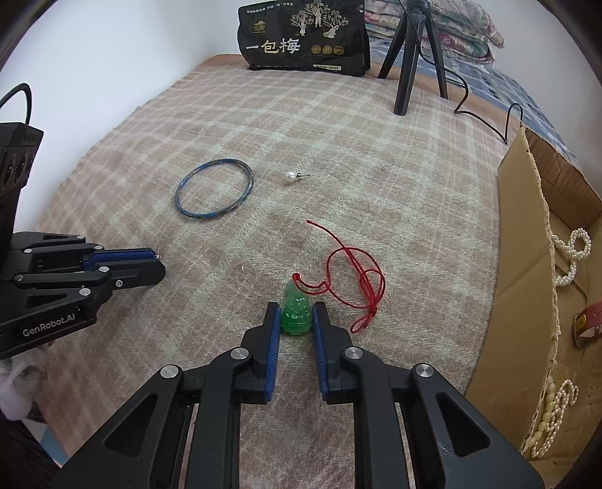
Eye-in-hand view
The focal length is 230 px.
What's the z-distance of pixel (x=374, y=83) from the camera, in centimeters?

26.5

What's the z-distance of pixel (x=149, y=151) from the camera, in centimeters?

22.5

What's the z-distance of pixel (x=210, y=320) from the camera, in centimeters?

12.5

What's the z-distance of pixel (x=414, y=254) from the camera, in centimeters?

13.1

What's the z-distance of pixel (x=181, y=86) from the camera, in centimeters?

35.3

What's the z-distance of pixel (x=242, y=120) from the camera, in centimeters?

22.8

